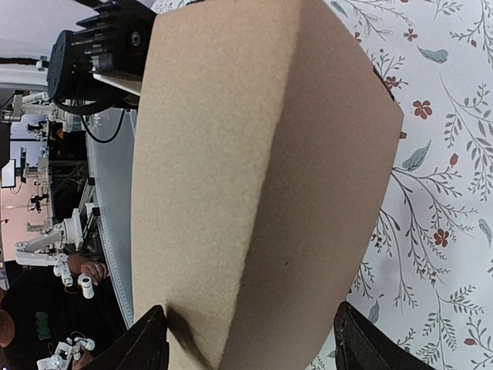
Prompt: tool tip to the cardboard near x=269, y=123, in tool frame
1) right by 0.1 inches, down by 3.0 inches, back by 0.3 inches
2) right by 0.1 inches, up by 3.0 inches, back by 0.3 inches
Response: 2) right by 0.1 inches, up by 3.0 inches, back by 0.3 inches

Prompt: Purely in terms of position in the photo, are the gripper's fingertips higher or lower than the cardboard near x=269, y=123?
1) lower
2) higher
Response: 1) lower

